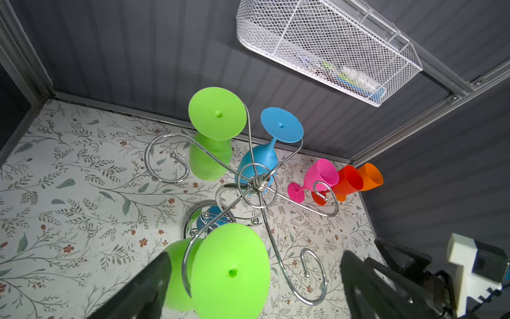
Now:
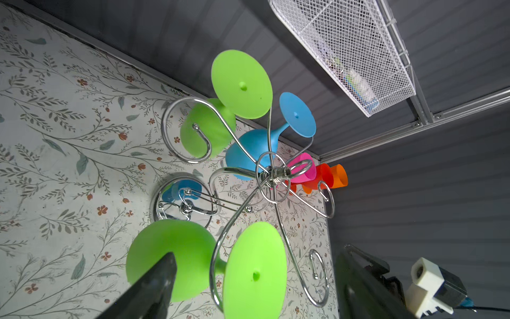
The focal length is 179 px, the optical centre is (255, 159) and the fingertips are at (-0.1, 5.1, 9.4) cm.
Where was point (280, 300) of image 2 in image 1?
[264, 293]
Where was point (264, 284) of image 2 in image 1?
[243, 279]
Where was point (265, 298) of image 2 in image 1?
[245, 291]
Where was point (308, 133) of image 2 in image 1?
[294, 139]
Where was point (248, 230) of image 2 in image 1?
[216, 231]
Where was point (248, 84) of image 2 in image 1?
[223, 111]
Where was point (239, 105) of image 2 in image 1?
[215, 130]
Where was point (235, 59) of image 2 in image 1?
[209, 94]
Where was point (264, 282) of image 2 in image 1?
[243, 277]
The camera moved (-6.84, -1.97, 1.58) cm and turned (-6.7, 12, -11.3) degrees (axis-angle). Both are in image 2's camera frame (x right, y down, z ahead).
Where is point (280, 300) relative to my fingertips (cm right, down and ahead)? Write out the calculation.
Same point in image 1: (264, 293)
Lens distortion: small
Without the rotation = (264, 293) rotated by (6.7, -12, 11.3) degrees = (204, 261)
Parallax in x = 204 − 280 = -76 px
Pixels from centre = 204 − 255 = -51 px
Depth = (focal length × move right − pixels from centre × move ahead) ÷ parallax = (179 × (-6.84) − (-51) × 1.58) ÷ (-76) = (-1224.36 − (-80.58)) ÷ (-76) = -1143.78 ÷ (-76) = 15.0 cm
Right of the camera ≈ 2.1 cm
Down from the camera ≈ 11.0 cm
From the fingertips = (right, down, depth) − fingertips = (2.1, 11.0, 15.0) − (-0.1, 5.1, 9.4) = (2.2, 5.9, 5.6) cm
Between the fingers? no
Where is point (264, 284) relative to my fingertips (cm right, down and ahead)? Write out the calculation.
Same point in image 1: (243, 279)
Lens distortion: small
Without the rotation = (243, 279) rotated by (6.7, -12, 11.3) degrees = (185, 248)
Parallax in x = 185 − 264 = -79 px
Pixels from centre = 185 − 255 = -70 px
Depth = (focal length × move right − pixels from centre × move ahead) ÷ parallax = (179 × (-6.84) − (-70) × 1.58) ÷ (-79) = (-1224.36 − (-110.6)) ÷ (-79) = -1113.76 ÷ (-79) = 14.1 cm
Right of the camera ≈ 0.7 cm
Down from the camera ≈ 9.2 cm
From the fingertips = (right, down, depth) − fingertips = (0.7, 9.2, 14.1) − (-0.1, 5.1, 9.4) = (0.8, 4.1, 4.7) cm
Between the fingers? no
